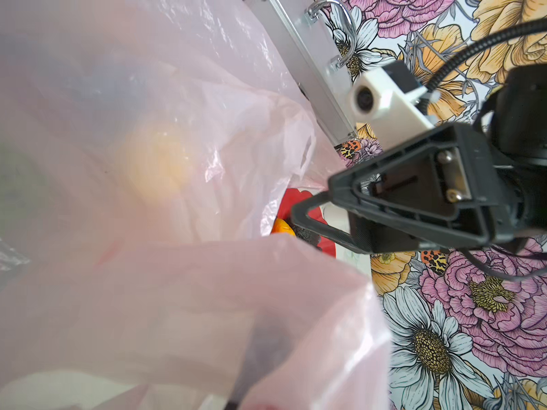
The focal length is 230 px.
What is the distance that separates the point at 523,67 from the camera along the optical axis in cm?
14.5

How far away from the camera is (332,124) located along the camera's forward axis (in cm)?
35.9

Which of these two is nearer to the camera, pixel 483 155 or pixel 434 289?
pixel 483 155

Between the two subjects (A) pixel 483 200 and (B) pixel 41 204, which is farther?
(B) pixel 41 204

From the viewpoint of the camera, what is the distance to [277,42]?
261mm

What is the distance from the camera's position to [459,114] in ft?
2.169

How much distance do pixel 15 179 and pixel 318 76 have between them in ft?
1.032

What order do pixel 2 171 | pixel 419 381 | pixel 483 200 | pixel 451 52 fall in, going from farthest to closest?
1. pixel 419 381
2. pixel 451 52
3. pixel 2 171
4. pixel 483 200

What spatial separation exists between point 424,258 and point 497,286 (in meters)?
0.183

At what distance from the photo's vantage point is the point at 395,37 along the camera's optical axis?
20.61 inches

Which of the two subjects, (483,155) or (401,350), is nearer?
(483,155)

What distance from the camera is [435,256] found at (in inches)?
30.64

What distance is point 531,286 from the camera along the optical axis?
62.9 cm

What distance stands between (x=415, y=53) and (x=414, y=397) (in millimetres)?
860

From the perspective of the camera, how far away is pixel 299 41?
269 millimetres

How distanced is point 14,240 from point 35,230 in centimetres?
1.1

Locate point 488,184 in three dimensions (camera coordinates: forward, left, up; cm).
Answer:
(13.0, -12.1, 1.1)

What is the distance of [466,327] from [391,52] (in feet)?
2.395

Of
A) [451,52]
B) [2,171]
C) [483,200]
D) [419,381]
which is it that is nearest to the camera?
[483,200]

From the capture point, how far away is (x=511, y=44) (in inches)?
20.11

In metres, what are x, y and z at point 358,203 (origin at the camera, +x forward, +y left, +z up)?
(0.139, -0.051, 0.001)

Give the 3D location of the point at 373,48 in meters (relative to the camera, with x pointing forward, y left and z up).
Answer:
(0.545, -0.241, 0.354)
